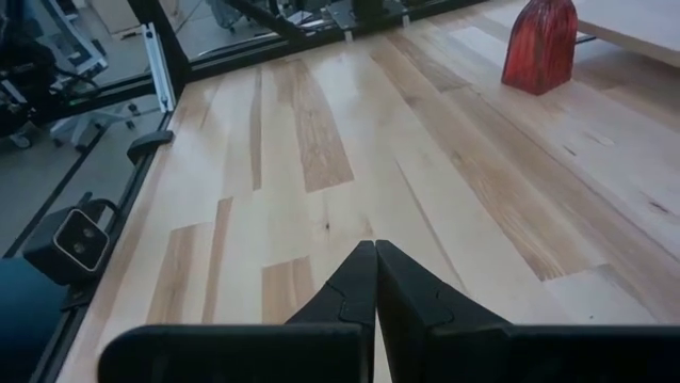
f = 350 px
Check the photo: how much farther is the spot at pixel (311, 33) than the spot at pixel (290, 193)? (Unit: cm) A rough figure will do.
approximately 30 cm
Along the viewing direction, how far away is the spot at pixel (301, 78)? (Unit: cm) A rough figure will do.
approximately 54 cm
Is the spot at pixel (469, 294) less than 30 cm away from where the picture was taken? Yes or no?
yes
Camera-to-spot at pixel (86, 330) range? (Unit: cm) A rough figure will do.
approximately 25 cm
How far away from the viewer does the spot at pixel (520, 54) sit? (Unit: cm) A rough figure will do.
approximately 37 cm
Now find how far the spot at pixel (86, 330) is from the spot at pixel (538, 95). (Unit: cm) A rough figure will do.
approximately 46 cm
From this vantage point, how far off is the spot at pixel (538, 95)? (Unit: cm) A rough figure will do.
approximately 37 cm
